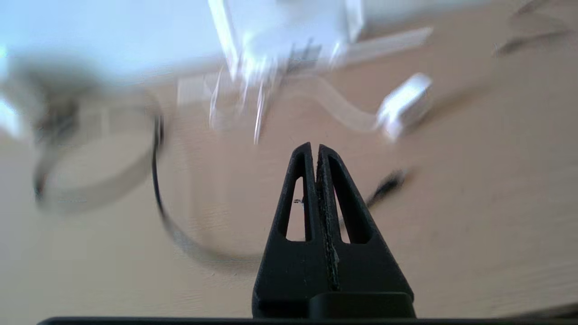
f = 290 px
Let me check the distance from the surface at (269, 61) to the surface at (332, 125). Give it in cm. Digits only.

19.3

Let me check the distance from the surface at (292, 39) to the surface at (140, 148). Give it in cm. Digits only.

33.8

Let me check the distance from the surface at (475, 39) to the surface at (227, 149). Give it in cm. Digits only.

47.1

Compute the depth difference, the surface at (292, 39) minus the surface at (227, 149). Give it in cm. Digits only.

13.1

